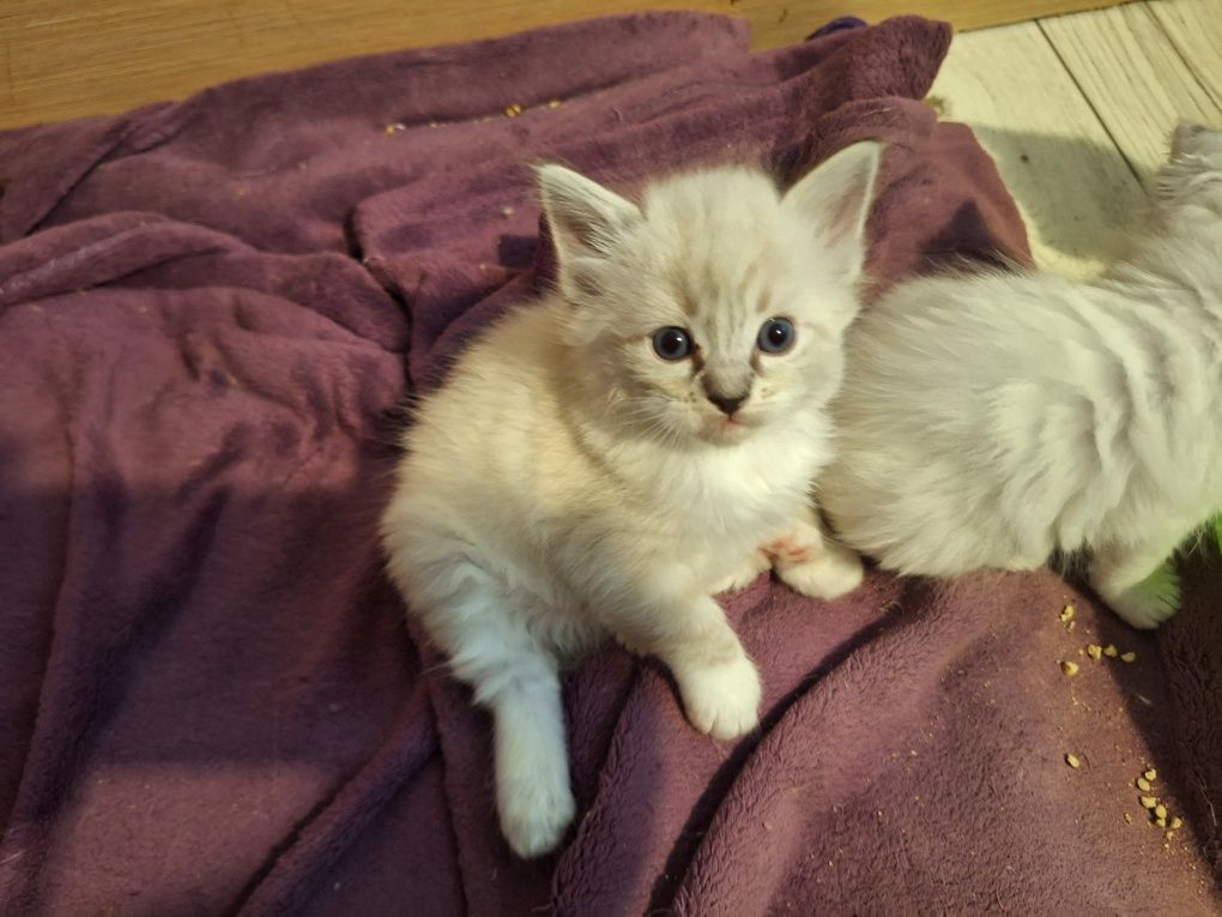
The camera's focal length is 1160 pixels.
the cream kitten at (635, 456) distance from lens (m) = 0.31
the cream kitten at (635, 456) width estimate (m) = 0.12
